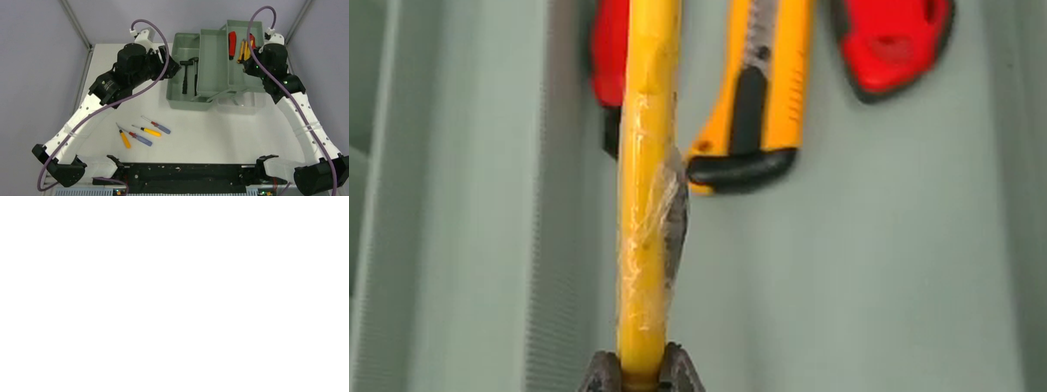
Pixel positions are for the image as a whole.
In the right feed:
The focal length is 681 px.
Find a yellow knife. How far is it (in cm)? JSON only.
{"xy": [754, 32], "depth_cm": 24.2}
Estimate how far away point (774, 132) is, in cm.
23.0
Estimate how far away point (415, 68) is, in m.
0.356
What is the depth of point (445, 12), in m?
0.379
